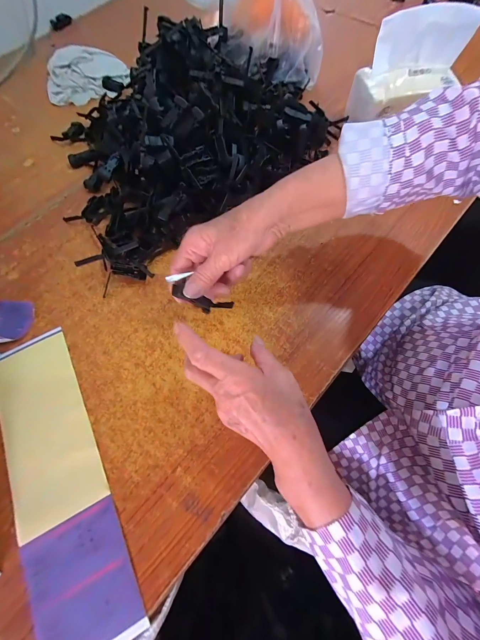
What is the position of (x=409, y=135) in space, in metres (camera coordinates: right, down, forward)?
(0.150, -0.164, 0.226)

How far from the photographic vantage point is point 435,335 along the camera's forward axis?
1.104 ft

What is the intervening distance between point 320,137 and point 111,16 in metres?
0.715

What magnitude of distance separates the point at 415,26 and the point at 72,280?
1.960 feet

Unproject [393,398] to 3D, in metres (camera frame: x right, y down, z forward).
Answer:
(0.197, 0.101, 0.328)

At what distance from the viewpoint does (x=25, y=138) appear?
48.1 cm

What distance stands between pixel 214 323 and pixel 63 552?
28.0cm

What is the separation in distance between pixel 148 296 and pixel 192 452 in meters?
0.208

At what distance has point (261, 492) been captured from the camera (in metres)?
0.326

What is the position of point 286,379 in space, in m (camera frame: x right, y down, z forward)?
(0.042, 0.053, 0.228)

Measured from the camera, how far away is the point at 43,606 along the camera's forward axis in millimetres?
236

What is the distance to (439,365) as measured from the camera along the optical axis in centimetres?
29.7

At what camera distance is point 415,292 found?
439 millimetres

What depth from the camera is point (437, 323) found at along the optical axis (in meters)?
0.362

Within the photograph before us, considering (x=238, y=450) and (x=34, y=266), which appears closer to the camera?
(x=238, y=450)

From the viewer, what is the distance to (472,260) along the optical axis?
0.735 metres

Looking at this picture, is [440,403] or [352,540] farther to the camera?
[440,403]

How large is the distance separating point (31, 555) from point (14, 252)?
39.1 cm

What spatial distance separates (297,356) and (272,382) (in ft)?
0.344

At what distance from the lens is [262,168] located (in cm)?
37.0

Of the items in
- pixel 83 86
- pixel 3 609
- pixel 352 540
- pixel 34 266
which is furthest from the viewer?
pixel 83 86

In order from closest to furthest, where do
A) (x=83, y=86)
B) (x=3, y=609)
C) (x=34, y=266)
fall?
(x=3, y=609)
(x=34, y=266)
(x=83, y=86)

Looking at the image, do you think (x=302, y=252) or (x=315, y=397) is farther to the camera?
(x=302, y=252)
